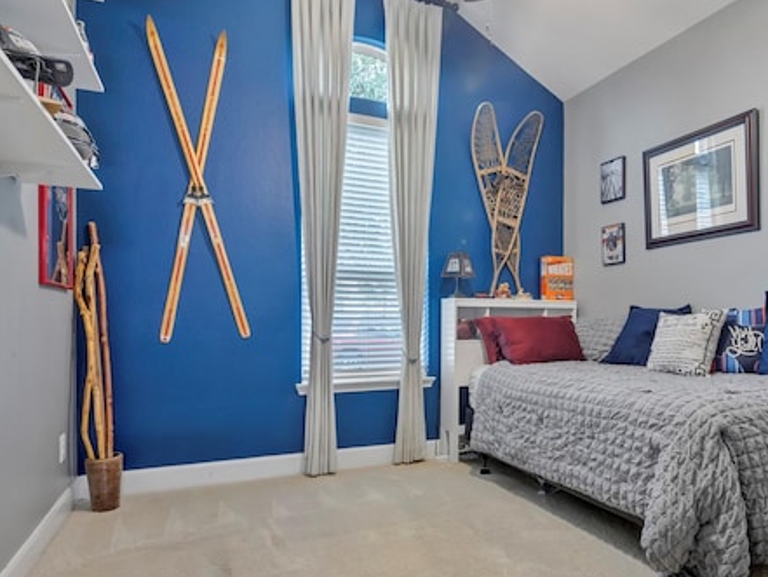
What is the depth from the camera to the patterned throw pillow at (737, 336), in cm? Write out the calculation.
Edge pixels: (746, 308), (735, 373)
Actual size across the view ≈ 32.5 cm
Size in pixels = √((746 - 735)² + (373 - 308)²) = 66 px
Focal length ≈ 530 px
Depth = focal length × actual size / size in pixels = 530 × 32.5 / 66 = 261.0 cm
